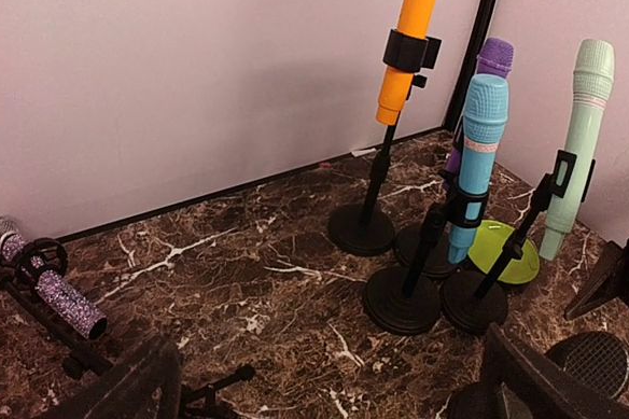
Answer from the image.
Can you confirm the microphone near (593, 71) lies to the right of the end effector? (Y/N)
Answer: Y
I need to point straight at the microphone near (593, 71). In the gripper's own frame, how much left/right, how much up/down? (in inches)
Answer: right by 10.3 in and up by 2.0 in
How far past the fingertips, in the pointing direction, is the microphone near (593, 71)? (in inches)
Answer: ~9.3 in
